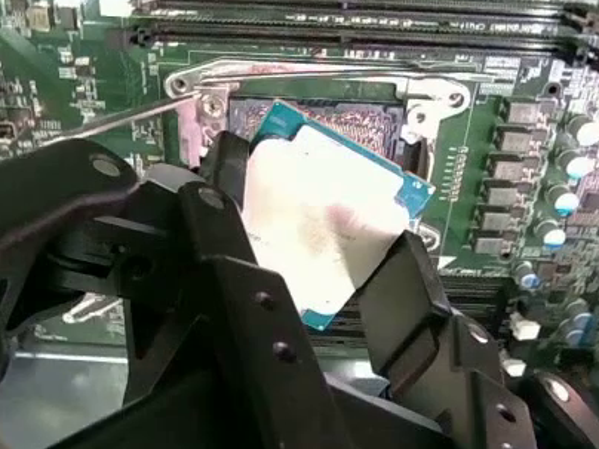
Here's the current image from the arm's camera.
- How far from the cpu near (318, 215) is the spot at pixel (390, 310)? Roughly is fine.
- around 1 inch
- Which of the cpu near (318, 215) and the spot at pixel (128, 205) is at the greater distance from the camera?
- the cpu near (318, 215)
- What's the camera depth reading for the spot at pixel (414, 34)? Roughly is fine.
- around 7 inches
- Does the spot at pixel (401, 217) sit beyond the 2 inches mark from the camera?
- yes
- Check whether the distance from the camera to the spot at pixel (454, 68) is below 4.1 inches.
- no
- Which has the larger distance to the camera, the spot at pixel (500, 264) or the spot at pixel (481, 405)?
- the spot at pixel (500, 264)
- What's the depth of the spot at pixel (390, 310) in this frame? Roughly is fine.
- around 6 inches
